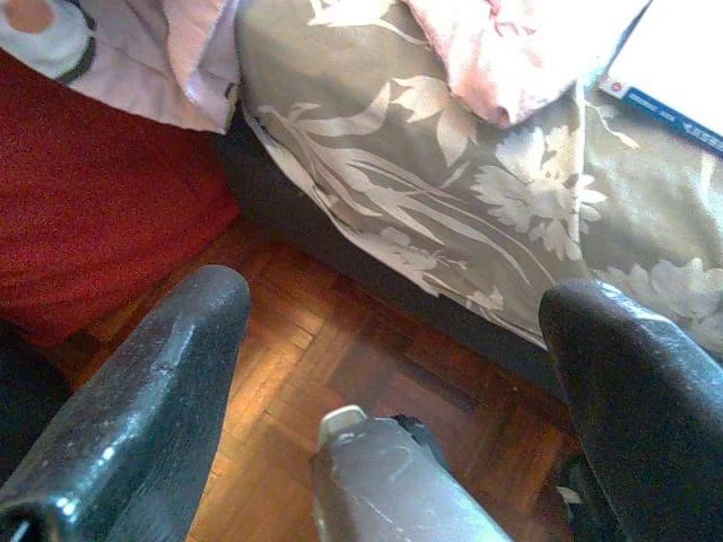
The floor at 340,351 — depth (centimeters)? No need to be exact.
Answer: approximately 67 cm
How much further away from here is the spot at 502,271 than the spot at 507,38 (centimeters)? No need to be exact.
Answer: approximately 11 cm
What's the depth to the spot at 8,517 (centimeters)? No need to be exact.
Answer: approximately 5 cm
